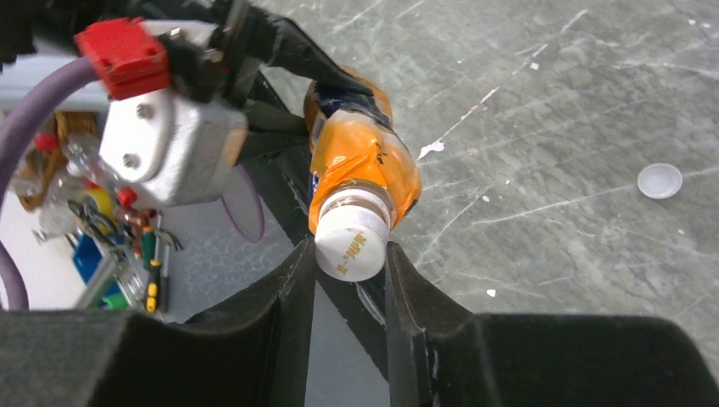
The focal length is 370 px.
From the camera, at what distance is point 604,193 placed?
0.352 m

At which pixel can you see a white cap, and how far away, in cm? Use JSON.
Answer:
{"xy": [353, 241], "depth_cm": 13.9}

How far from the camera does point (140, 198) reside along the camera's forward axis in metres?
0.703

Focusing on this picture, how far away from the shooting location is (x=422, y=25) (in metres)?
0.413

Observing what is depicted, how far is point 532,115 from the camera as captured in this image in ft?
1.221

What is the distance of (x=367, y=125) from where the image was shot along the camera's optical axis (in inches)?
6.92

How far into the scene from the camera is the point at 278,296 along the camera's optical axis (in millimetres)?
87

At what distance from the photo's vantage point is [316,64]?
22.1 cm

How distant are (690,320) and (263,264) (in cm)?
51.4

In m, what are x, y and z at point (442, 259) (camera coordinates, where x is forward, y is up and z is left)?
(0.437, -0.069, -0.090)

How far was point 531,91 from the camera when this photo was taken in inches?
14.59

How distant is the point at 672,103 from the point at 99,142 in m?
0.910

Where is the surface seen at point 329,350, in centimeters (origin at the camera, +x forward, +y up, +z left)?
(53.0, -21.5, 5.3)

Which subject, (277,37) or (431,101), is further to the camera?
(431,101)

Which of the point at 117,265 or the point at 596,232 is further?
the point at 117,265

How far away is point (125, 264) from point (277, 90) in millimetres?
529

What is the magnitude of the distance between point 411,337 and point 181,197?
12.3 centimetres

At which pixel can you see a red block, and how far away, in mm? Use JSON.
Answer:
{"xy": [125, 58], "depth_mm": 107}

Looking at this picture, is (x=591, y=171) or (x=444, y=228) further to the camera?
(x=444, y=228)
